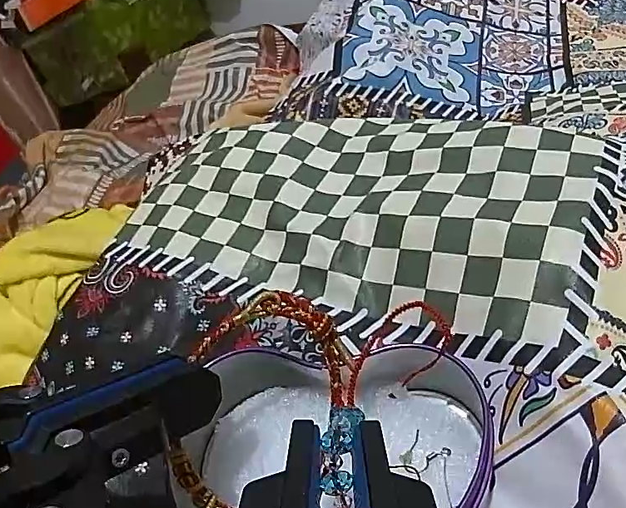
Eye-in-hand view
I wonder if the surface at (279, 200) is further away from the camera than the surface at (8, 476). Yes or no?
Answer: Yes.
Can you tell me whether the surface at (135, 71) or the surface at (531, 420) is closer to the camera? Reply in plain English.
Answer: In this photo, of the surface at (135, 71) and the surface at (531, 420), the one closer to the camera is the surface at (531, 420).
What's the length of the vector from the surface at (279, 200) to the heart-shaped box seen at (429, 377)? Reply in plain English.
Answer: The distance from the surface at (279, 200) to the heart-shaped box seen at (429, 377) is 5.0 inches.
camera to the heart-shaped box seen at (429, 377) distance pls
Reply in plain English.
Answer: The heart-shaped box seen at (429, 377) sits 6.0 inches from the camera.
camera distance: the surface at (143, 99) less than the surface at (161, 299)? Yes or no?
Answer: No.
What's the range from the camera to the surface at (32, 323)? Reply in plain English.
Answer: From the viewpoint of this photo, the surface at (32, 323) is 14.3 inches away.
